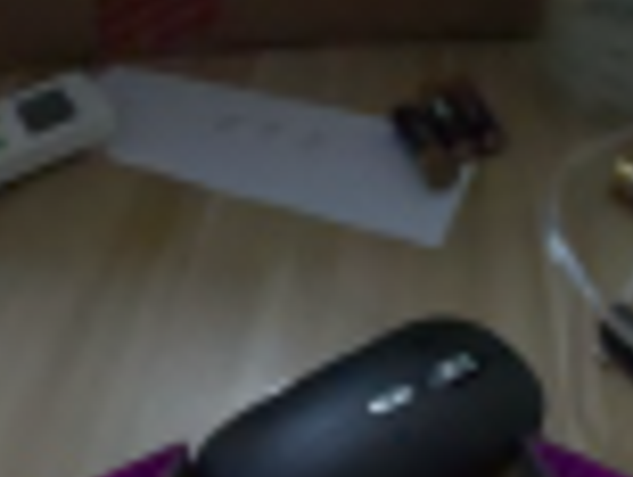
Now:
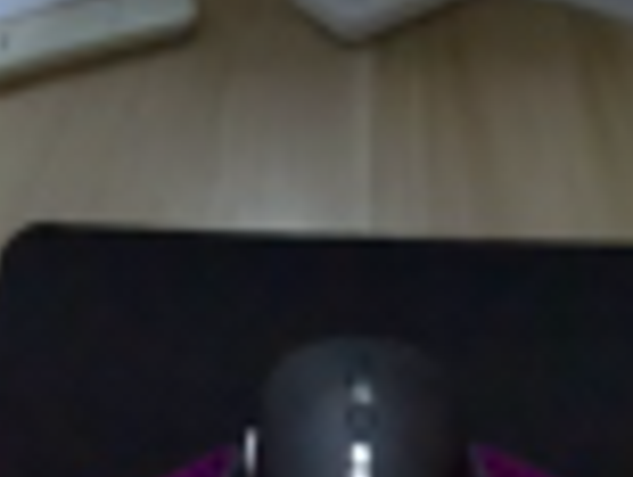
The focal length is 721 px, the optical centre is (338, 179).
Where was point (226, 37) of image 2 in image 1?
out of view
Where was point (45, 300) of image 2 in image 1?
out of view
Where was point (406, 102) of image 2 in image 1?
out of view
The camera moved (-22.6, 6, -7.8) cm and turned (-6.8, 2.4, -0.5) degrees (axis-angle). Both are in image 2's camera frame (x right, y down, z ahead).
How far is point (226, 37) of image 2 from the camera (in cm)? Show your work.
In image 1: out of view, so can't triangulate
Estimated depth: about 35.8 cm
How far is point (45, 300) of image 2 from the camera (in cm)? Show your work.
In image 1: out of view, so can't triangulate
Estimated depth: about 23.1 cm
